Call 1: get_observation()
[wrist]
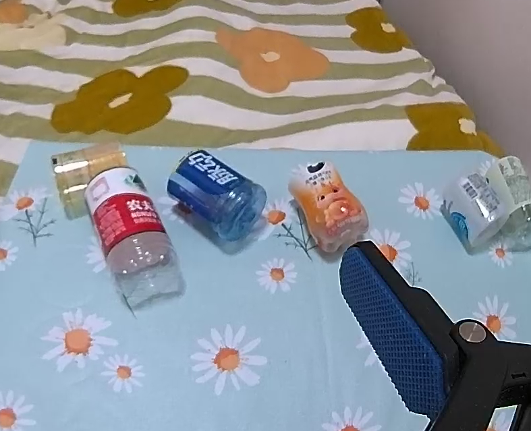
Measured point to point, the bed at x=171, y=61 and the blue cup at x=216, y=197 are 24.5 inches apart.
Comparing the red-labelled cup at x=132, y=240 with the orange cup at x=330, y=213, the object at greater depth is the orange cup.
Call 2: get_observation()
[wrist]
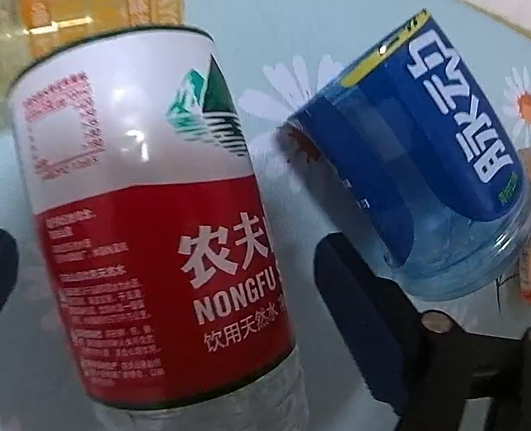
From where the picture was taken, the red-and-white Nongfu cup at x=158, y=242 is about 3.4 inches away.
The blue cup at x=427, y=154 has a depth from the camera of 4.5 inches.
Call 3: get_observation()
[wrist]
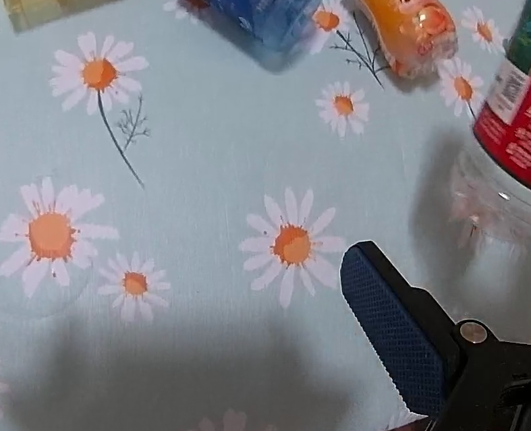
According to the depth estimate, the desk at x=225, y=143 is 9.6 inches from the camera.
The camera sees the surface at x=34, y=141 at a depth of 8.2 inches.
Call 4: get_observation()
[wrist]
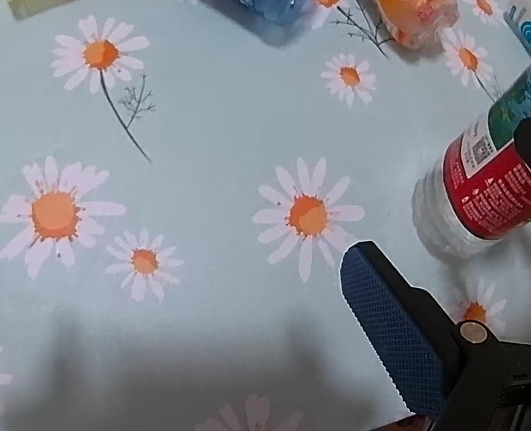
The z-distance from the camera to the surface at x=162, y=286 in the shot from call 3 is 8.4 inches.
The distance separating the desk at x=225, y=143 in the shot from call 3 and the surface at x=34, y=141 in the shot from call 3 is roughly 4.4 inches.
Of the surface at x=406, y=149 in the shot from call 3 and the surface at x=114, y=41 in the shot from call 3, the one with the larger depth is the surface at x=406, y=149 in the shot from call 3.
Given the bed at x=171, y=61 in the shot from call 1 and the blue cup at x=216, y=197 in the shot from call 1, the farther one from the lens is the bed.
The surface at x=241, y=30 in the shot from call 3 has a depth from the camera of 10.5 inches.
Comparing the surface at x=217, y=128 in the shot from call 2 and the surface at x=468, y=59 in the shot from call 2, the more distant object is the surface at x=468, y=59 in the shot from call 2.
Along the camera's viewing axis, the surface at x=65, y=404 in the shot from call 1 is 11.9 inches out.
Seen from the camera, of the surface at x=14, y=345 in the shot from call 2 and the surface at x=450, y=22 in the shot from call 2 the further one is the surface at x=450, y=22 in the shot from call 2.
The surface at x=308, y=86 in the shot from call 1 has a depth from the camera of 37.4 inches.
